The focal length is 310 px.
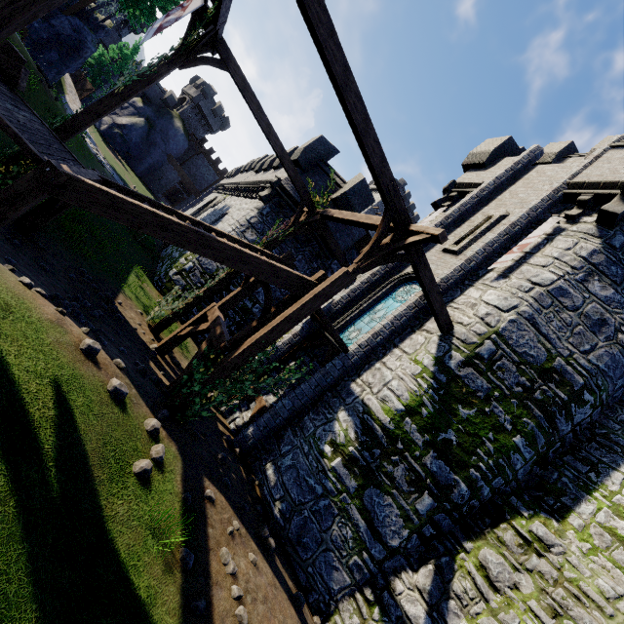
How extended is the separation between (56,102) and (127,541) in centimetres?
2243

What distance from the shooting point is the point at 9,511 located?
281 cm

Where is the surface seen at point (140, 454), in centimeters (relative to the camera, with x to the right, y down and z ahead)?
(-268, 223, 488)

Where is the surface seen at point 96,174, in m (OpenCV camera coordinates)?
(-5.61, -3.58, 8.10)

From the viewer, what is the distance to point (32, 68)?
14.1m

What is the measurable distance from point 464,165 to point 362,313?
9652 mm

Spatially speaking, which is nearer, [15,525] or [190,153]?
[15,525]

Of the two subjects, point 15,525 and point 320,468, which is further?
point 320,468

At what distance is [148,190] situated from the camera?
43.3 m

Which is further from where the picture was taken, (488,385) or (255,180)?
(255,180)

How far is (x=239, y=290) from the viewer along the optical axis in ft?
35.2

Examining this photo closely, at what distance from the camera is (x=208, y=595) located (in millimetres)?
4371

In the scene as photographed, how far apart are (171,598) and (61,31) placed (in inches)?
1560

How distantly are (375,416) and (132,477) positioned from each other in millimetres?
5756

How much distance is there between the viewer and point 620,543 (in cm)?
675

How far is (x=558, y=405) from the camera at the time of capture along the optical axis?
7887mm

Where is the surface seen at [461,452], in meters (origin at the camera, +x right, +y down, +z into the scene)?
(3.74, 3.52, 7.80)

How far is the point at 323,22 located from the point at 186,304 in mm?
9291

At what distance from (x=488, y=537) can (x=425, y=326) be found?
544 centimetres

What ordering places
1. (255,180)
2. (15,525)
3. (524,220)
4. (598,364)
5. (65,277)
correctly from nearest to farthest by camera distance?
(15,525), (598,364), (65,277), (524,220), (255,180)

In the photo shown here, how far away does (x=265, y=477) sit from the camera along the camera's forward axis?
8.56 m

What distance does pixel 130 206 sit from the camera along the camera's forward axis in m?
6.18

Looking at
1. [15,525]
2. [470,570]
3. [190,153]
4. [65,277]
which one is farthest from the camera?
[190,153]
